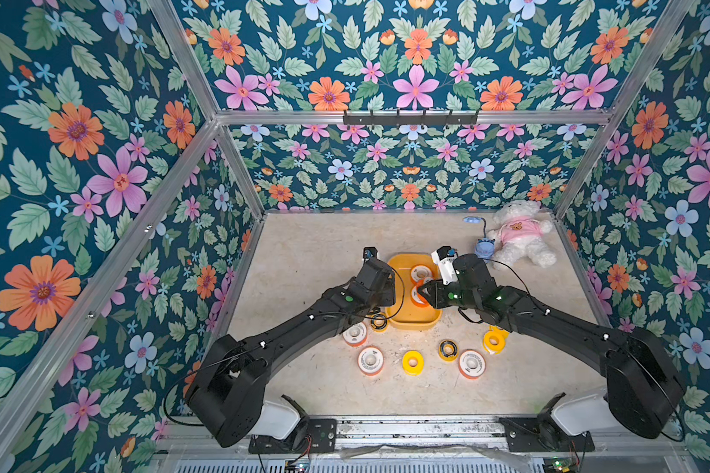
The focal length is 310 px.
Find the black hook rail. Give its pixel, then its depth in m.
(371, 119), 0.937 m
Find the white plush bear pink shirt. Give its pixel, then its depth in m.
(519, 231), 1.052 m
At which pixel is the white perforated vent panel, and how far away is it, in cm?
(463, 469), 71.3 cm
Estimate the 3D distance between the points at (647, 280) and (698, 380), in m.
0.254
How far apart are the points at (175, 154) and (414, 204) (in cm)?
77.9
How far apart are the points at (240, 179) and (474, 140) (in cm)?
82.2
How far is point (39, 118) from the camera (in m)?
0.510
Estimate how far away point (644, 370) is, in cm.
47.3
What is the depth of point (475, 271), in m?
0.641
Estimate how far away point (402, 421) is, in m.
0.783
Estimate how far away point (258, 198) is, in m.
1.211
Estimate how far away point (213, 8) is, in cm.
74.8
